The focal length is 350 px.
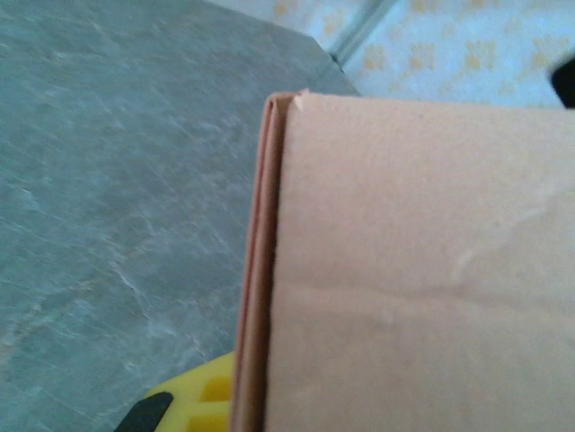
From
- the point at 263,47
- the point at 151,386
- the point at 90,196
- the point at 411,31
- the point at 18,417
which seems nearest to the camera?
the point at 18,417

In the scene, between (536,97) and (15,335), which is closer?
(15,335)

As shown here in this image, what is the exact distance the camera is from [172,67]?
32.5 centimetres

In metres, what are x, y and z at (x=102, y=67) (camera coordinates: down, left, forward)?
(-0.115, 0.139, 0.271)

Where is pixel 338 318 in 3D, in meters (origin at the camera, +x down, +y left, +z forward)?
(0.013, -0.007, 0.045)

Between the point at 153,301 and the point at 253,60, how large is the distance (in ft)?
1.128

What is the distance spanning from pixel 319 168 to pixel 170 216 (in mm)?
192

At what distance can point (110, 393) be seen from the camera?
6.01 inches

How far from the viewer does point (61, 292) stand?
0.164 metres

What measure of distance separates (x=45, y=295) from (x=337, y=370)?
16.5cm

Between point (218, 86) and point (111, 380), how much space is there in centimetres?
28.1

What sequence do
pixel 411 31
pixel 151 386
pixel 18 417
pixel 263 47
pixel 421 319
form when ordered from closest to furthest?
pixel 421 319, pixel 18 417, pixel 151 386, pixel 263 47, pixel 411 31

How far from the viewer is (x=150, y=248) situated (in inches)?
8.05

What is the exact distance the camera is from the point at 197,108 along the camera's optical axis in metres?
0.311

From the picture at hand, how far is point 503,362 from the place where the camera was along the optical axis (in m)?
0.042

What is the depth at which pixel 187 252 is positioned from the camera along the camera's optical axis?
21.8 centimetres

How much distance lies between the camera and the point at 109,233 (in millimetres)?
195

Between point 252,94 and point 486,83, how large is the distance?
0.423 m

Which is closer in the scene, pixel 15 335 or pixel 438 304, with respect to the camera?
pixel 438 304

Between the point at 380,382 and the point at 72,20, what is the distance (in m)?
0.348

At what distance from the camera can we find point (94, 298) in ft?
0.563

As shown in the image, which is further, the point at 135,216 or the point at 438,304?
the point at 135,216

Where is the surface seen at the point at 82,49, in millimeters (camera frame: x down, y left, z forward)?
(-127, 153, 267)
